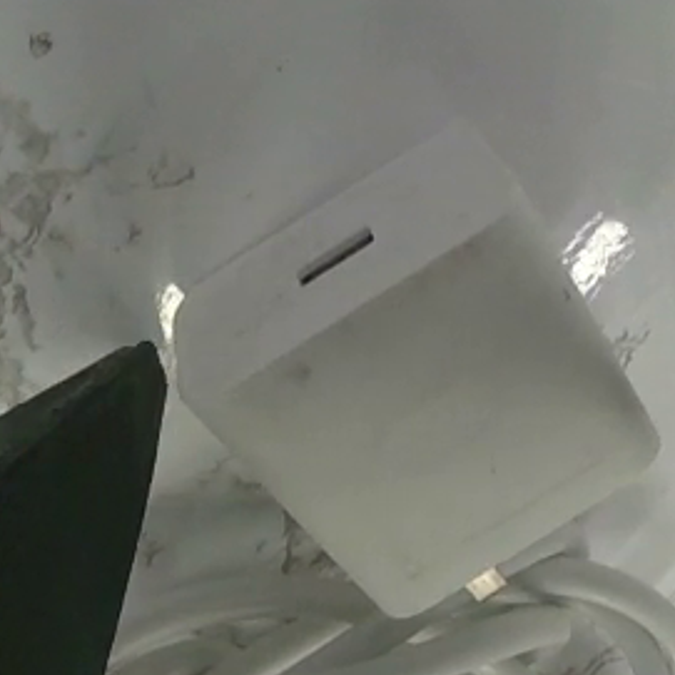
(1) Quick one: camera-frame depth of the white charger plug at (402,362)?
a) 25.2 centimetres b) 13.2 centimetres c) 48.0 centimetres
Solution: b)
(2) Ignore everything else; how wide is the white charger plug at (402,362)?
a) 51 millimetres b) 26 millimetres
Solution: a)
